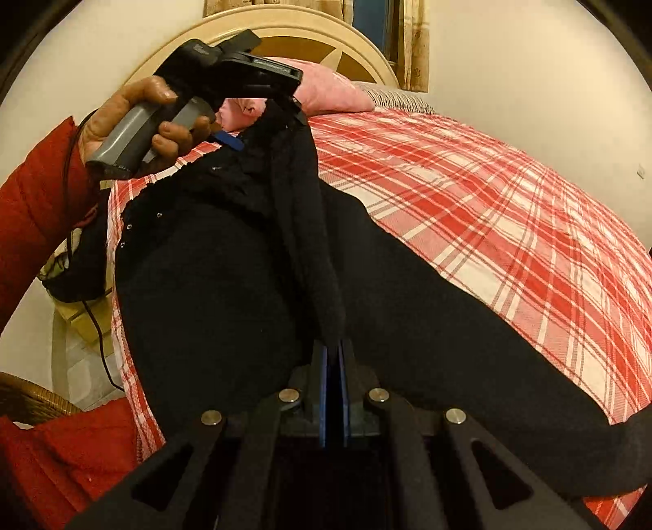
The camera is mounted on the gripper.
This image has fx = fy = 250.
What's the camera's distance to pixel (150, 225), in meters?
0.233
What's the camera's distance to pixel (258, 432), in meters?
0.057
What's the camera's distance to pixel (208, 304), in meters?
0.161
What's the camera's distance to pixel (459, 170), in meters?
0.408
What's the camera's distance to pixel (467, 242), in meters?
0.246
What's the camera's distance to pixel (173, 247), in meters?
0.208
